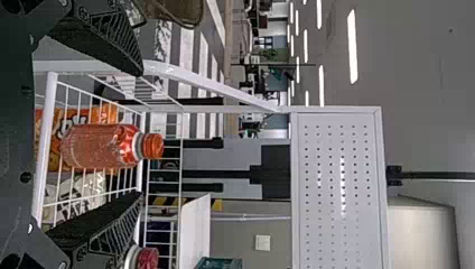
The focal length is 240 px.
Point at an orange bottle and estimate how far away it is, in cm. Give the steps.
Position in the image: (109, 146)
Endpoints: (61, 146), (163, 146)
Apparent span = 163 - 61 = 102 px
Actual span ≈ 13.9 cm
Distance from the camera = focal length · actual span / apparent span = 240 · 13.9 / 102 = 32.7 cm
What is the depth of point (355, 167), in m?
0.511
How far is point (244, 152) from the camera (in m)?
2.149
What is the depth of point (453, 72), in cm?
203.6
